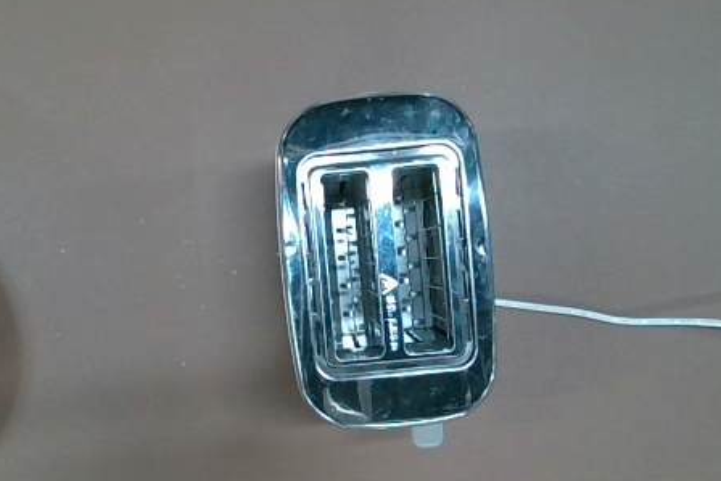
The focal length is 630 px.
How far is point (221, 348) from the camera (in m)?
0.650
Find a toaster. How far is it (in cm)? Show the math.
Position in the image: (391, 263)
Edges: (284, 282), (491, 250)
Span in the image = sqrt((491 - 284)^2 + (282 - 250)^2) = 209 px
Physical span ≈ 15.5 cm
Distance = focal length * physical span / span in the image = 630 * 15.5 / 209 = 46.7 cm
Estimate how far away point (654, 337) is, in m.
0.633
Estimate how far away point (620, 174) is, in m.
0.626
